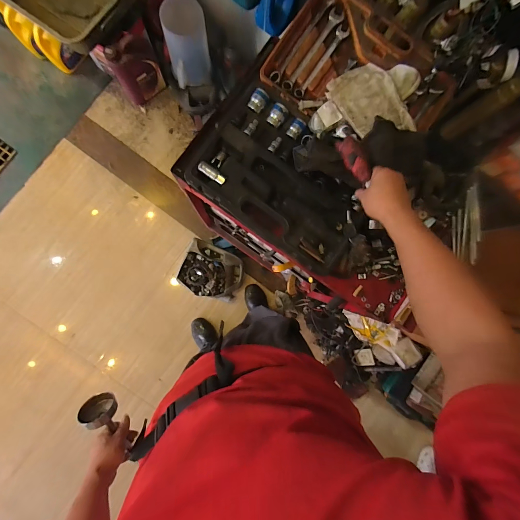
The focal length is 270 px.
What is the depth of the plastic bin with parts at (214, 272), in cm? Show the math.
Opposite edges: (183, 259), (240, 287)
Real span across the line of sight ≈ 31.1 cm
Apparent span = √((240 − 183)² + (287 − 259)²) = 64 px
Distance = focal length × real span ÷ apparent span = 270 × 31.1 ÷ 64 = 131.2 cm
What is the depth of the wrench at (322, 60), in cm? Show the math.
Opposite edges: (348, 27), (298, 98)
Real span across the line of sight ≈ 19.5 cm
Apparent span = √((348 − 298)² + (98 − 27)²) = 87 px
Distance = focal length × real span ÷ apparent span = 270 × 19.5 ÷ 87 = 60.5 cm
